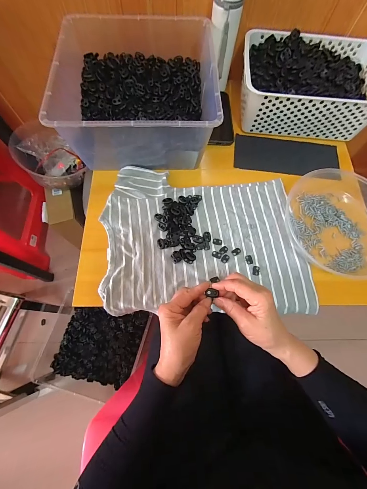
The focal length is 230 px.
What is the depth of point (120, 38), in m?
0.413
